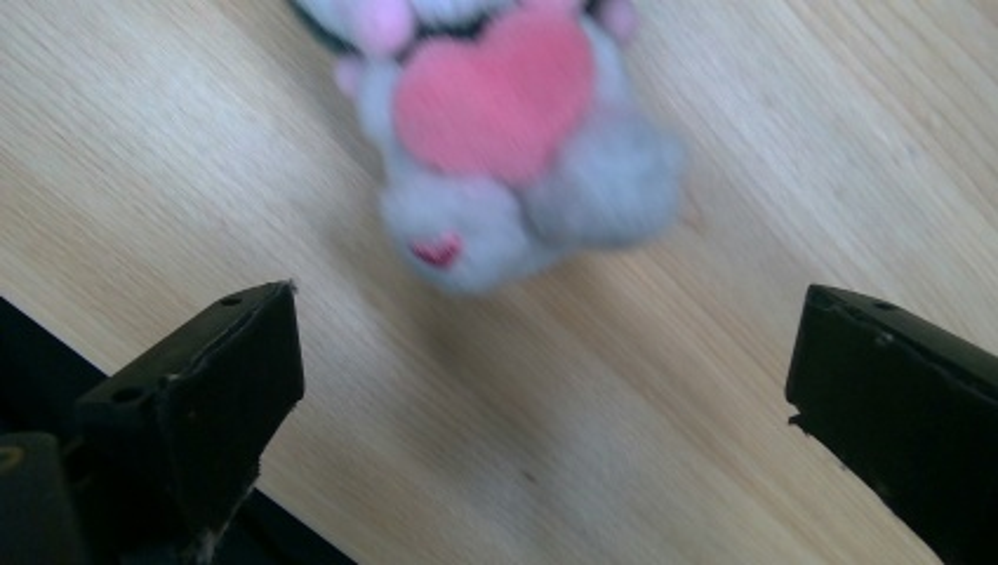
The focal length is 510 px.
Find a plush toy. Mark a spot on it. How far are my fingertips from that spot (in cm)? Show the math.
Where the fingertips would meet: pixel (538, 312), depth ≈ 11.2 cm
Plush toy: pixel (507, 142), depth ≈ 7.9 cm
Ahead = object depth - fingertip depth = 7.9 - 11.2 = -3.3 cm
Right of the fingertips ≈ -0.7 cm
Down from the fingertips ≈ -2.8 cm
Distance = sqrt(ahead^2 + right^2 + down^2) = sqrt((-3.3)^2 + (-0.7)^2 + (-2.8)^2) = 4.4 cm
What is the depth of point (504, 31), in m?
0.08
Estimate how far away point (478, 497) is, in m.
0.14
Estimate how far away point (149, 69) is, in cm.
11.9
